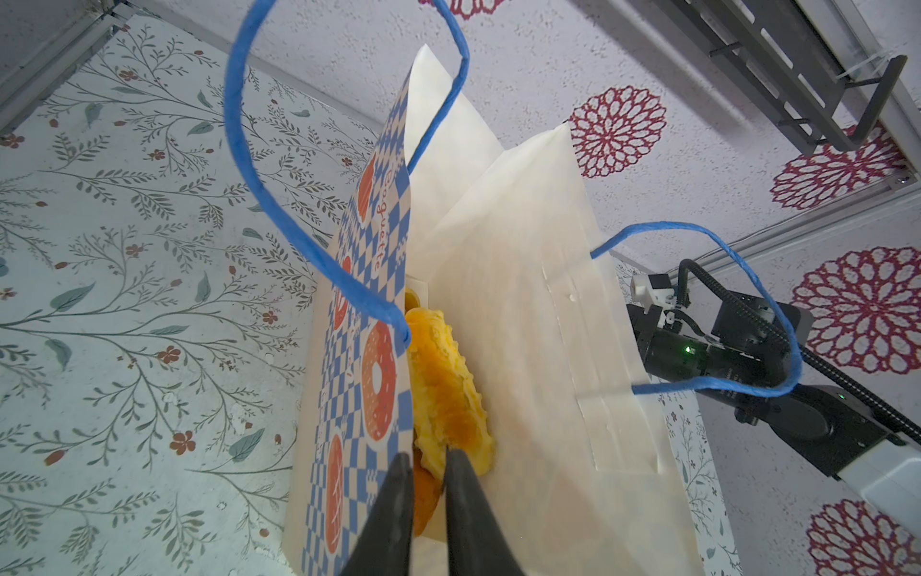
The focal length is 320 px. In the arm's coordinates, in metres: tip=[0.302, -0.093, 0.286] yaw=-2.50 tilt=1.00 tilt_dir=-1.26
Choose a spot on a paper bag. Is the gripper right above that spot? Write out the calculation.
Paper bag: at (500, 234)
Spot straight below the gripper: (365, 466)
Error right in the picture ≈ 0.112 m
Error up in the picture ≈ 0.163 m
Picture right, in the arm's axes = (cos(yaw), sin(yaw)) = (cos(-2.50), sin(-2.50)) = (-0.801, -0.598)
Picture up, in the arm's axes = (-sin(yaw), cos(yaw)) = (0.598, -0.801)
Move = error right * picture right + error up * picture up = 0.112 * (-0.801, -0.598) + 0.163 * (0.598, -0.801) = (0.008, -0.198) m
New position = tip + move = (0.302, -0.093) + (0.008, -0.198) = (0.310, -0.291) m
Distance to move = sqrt(0.008^2 + (-0.198)^2) = 0.198 m
Lined up (within 0.02 m)? 0.198 >= 0.02, so no
